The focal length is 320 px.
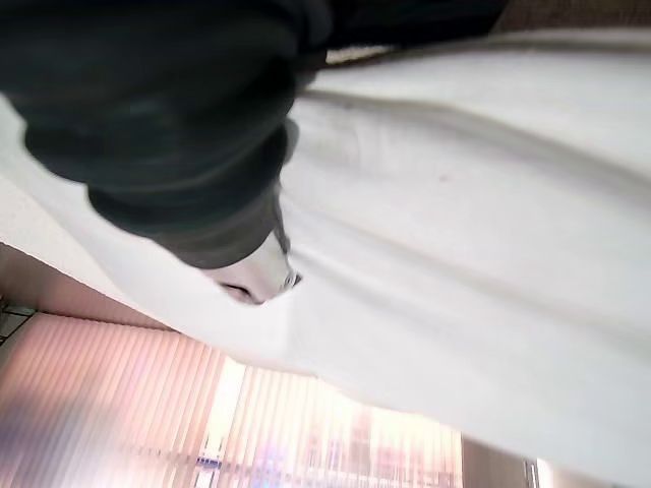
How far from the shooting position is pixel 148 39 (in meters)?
0.115

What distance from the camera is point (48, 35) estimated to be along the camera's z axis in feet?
0.362

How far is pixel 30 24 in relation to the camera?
0.357 feet

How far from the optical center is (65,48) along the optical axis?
0.112 m

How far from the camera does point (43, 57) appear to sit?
4.50 inches

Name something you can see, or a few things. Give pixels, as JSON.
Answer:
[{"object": "cloth", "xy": [478, 225]}]
